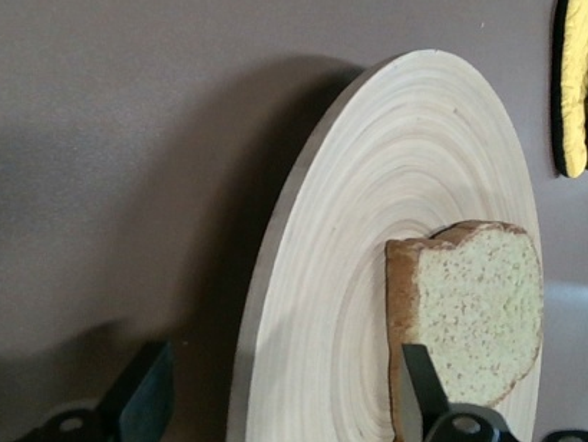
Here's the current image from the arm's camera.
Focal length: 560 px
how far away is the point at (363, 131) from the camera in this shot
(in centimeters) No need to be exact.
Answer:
23
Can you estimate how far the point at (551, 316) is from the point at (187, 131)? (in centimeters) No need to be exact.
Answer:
52
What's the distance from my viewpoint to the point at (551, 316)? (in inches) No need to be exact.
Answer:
24
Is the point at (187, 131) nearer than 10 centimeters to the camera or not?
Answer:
nope
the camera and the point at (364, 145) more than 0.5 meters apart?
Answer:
nope
